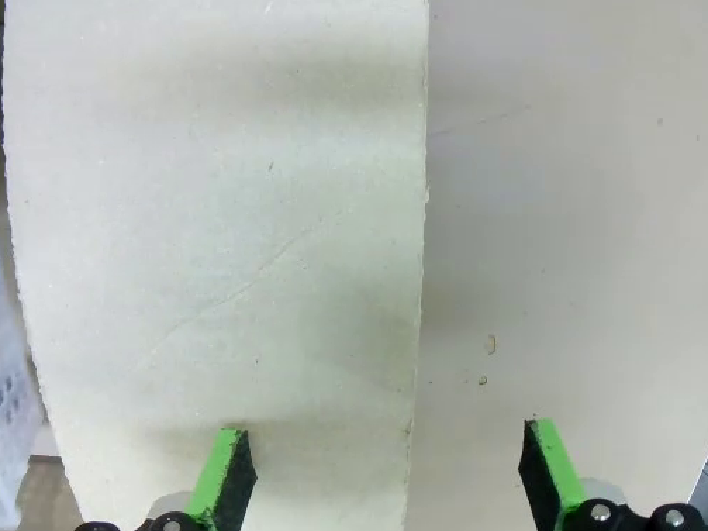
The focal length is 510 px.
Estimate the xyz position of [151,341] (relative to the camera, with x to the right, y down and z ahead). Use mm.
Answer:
(-57, 21, 134)

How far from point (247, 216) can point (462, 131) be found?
0.144 m

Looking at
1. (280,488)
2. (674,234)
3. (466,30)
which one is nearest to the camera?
(280,488)

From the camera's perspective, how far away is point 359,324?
0.458 feet

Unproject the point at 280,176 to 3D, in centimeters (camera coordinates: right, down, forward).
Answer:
(-1.8, -2.2, 12.6)

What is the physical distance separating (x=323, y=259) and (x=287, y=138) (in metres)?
0.033

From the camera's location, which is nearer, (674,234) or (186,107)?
(186,107)

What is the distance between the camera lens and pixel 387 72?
4.79 inches

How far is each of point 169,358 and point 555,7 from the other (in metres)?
0.238

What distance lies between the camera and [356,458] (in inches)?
6.01

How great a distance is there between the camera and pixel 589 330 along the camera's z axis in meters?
0.273

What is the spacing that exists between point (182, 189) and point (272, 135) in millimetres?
27

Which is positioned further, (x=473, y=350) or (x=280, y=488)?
(x=473, y=350)

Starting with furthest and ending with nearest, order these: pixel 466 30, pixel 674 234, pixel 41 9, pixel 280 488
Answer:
pixel 674 234, pixel 466 30, pixel 280 488, pixel 41 9

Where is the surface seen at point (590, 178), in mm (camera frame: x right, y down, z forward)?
(125, -48, 249)

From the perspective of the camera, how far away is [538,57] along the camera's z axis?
0.755 feet

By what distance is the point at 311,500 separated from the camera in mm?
156

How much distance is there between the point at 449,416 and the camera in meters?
0.277

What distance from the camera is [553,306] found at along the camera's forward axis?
26.6 cm

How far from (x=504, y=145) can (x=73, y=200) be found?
19.5cm

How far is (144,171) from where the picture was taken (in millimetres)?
121

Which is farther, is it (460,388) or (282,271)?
(460,388)

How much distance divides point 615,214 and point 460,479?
0.183 metres
